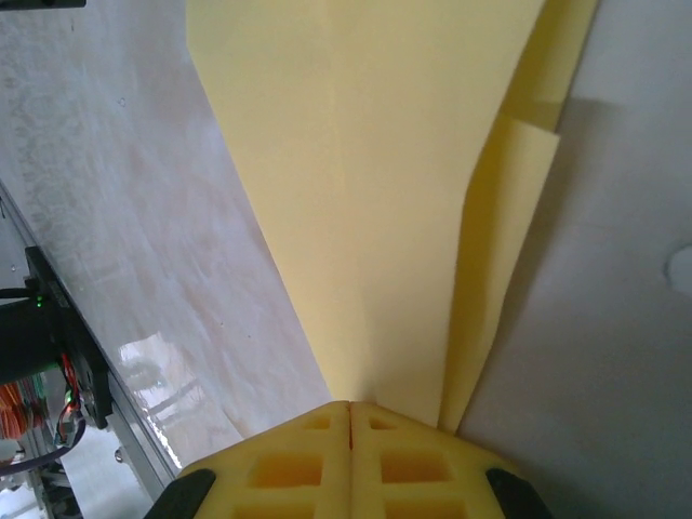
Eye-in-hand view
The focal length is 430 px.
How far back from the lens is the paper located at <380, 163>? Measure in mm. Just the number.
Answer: 73
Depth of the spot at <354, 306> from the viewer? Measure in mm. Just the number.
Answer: 87
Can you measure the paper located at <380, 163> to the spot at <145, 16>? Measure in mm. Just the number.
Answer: 106
